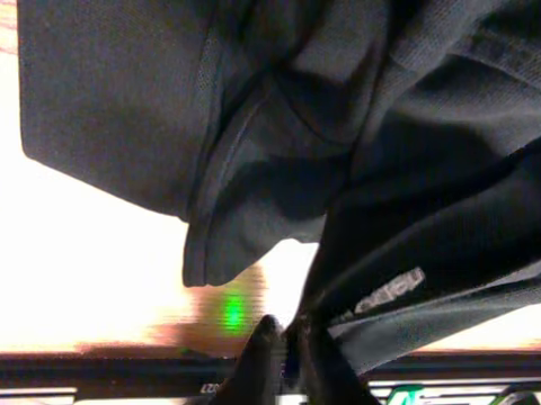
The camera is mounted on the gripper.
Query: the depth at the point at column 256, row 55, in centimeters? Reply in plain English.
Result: The point at column 256, row 55 sits 12.0 centimeters from the camera.
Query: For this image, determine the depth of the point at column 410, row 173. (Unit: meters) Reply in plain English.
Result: From the lens, the point at column 410, row 173 is about 0.132 meters away.
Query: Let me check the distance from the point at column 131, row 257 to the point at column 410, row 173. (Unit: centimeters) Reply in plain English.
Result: From the point at column 131, row 257 to the point at column 410, row 173 it is 14.6 centimeters.
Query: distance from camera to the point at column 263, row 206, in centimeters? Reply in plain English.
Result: Along the camera's viewing axis, the point at column 263, row 206 is 14.5 centimeters out.
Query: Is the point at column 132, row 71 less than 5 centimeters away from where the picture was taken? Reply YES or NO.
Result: NO
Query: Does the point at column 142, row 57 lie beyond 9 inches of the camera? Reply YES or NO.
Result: NO
